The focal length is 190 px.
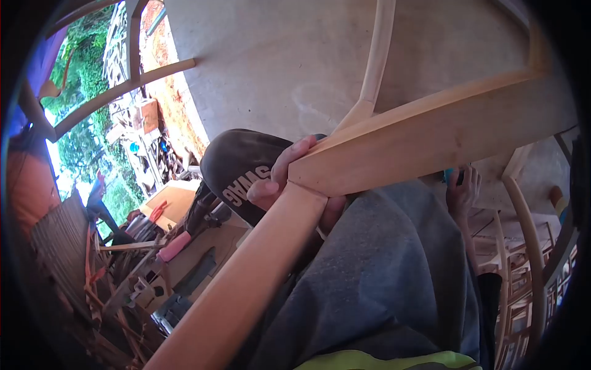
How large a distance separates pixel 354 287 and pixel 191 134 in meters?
2.84

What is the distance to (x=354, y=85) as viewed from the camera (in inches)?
18.14

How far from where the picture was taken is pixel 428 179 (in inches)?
18.45

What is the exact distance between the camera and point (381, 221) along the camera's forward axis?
131 millimetres

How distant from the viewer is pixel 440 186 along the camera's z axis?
463 millimetres

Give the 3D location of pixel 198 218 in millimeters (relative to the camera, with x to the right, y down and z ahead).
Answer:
(-612, 223, 1057)

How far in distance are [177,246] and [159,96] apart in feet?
8.67

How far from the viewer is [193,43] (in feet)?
1.84

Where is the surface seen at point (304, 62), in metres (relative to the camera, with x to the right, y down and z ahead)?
(0.022, -0.350, 0.476)

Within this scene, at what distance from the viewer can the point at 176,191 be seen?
230.7cm

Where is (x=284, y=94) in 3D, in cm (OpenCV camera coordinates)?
(-4.0, -28.7, 57.1)

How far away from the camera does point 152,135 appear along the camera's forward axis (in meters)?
2.85

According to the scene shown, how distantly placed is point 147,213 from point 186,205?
2.431 feet

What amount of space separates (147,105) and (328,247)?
3.49 meters

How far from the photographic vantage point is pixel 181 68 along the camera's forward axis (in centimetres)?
65.6

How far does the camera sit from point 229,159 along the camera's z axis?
0.31m
